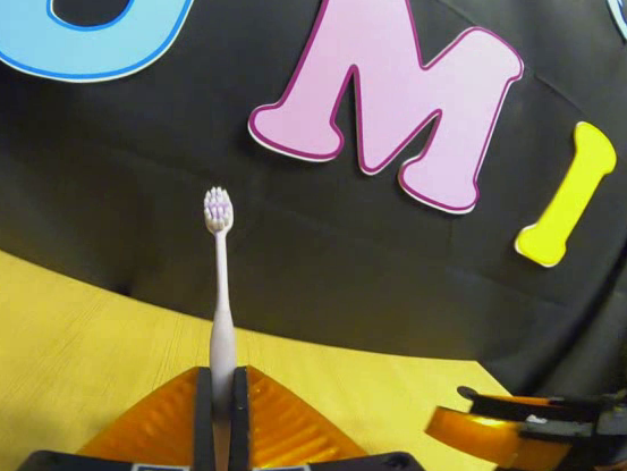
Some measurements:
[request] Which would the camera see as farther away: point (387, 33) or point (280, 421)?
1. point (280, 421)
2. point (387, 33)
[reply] 2.
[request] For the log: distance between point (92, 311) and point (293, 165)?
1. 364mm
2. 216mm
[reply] 1.
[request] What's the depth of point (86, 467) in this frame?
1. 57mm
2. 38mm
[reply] 1.
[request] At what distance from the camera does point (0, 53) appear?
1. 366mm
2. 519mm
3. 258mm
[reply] 3.
